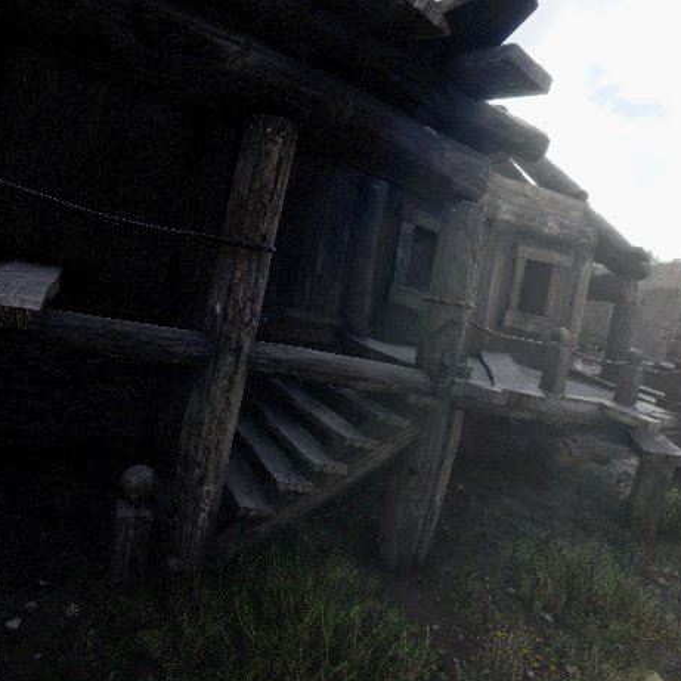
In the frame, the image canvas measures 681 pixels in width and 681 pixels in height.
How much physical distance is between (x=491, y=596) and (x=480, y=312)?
4553mm

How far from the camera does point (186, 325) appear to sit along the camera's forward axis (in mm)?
5653

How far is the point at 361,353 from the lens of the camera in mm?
6716

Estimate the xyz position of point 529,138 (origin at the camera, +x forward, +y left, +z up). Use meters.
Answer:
(4.91, -1.84, 1.99)

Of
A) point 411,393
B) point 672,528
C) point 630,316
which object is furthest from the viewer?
point 630,316

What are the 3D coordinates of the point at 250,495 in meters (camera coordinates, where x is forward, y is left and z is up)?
(4.26, 0.84, -1.43)

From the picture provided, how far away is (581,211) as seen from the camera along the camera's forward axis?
9026 mm

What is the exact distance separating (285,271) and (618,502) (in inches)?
274

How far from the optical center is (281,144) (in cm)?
378

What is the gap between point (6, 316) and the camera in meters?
2.73

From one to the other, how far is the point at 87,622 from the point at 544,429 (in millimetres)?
5590

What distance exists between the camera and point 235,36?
3478mm

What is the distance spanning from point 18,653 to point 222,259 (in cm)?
316

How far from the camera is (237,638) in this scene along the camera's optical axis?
3553 mm

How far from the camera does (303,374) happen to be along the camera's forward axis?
13.8 feet

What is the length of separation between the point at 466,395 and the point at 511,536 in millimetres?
2862

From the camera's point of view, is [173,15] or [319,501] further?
[319,501]

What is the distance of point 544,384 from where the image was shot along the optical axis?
237 inches

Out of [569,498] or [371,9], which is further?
[569,498]

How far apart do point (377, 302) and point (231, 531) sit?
4.16m

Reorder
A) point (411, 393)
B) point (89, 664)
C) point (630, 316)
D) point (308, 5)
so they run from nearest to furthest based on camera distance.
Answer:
point (89, 664)
point (308, 5)
point (411, 393)
point (630, 316)

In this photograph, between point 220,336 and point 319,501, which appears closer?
point 220,336

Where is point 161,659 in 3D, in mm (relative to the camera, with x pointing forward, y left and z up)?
(3169, 1264, -2249)
